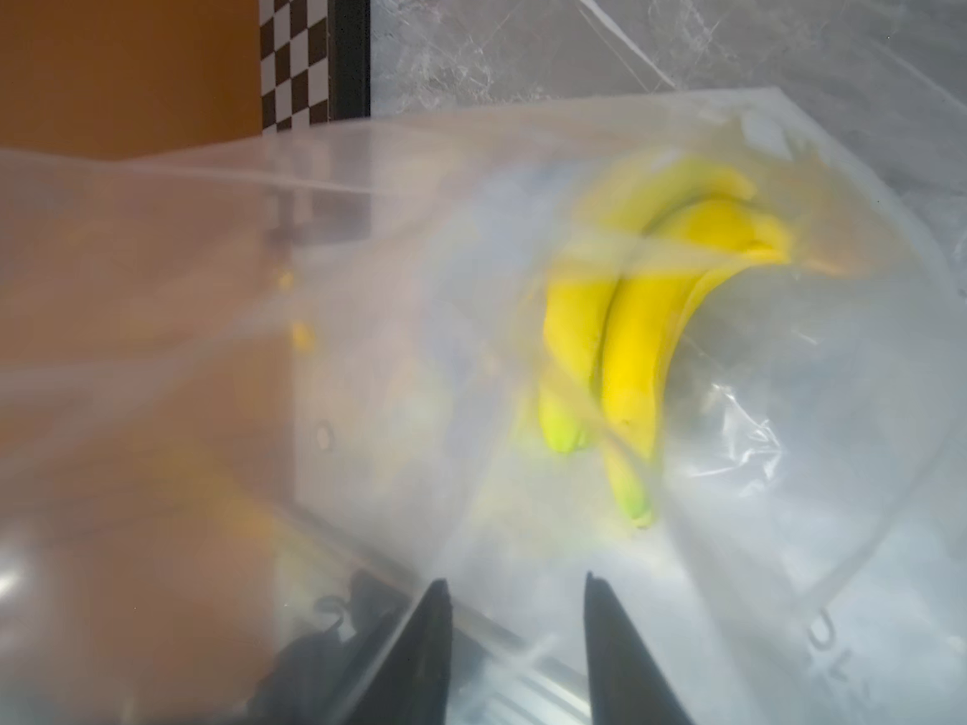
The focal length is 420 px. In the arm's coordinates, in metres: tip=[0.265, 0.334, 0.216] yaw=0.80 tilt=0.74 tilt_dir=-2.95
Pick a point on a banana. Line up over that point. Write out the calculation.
Banana: pixel (662, 291)
Going straight down, the gripper lands at: (719, 435)
Error right in the picture ≈ -0.021 m
Error up in the picture ≈ 0.078 m
Picture right, in the arm's axes = (cos(yaw), sin(yaw)) = (cos(0.80), sin(0.80)) = (0.697, 0.717)
Picture up, in the arm's axes = (-sin(yaw), cos(yaw)) = (-0.717, 0.697)
Move = error right × picture right + error up × picture up = -0.021 × (0.697, 0.717) + 0.078 × (-0.717, 0.697) = (-0.071, 0.039) m
Target = tip + move = (0.265, 0.334) + (-0.071, 0.039) = (0.194, 0.373) m
Length of the move = √((-0.071)² + 0.039²) = 0.081 m
Lined up before the move (within 0.02 m)? 0.081 ≥ 0.02, so no
